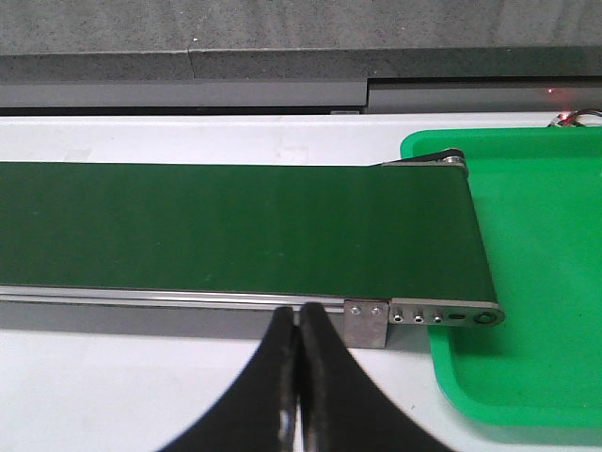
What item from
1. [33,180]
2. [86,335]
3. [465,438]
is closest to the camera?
[465,438]

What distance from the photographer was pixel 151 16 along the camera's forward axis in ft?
2.160

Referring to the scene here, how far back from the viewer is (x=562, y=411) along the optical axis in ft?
1.014

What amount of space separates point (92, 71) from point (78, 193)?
23.1 cm

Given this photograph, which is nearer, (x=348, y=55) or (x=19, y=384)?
(x=19, y=384)

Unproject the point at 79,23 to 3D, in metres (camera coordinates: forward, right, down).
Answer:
(0.650, -0.304, -0.267)

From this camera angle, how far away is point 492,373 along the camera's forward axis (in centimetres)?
35.8

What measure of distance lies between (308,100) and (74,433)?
444 millimetres

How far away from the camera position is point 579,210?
46.7cm

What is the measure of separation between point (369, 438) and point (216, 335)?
35.3 centimetres

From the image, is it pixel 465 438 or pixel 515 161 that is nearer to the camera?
pixel 465 438

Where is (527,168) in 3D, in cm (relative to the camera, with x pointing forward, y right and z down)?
(51.4, 25.2, -5.2)

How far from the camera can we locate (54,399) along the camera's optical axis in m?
0.368

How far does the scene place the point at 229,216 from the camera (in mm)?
402

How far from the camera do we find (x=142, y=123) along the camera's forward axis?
24.43 inches

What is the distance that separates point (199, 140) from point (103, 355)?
0.956ft

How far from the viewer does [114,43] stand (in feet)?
1.982

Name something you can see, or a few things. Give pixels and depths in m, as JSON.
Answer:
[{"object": "green tray", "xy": [527, 283], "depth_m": 0.411}]
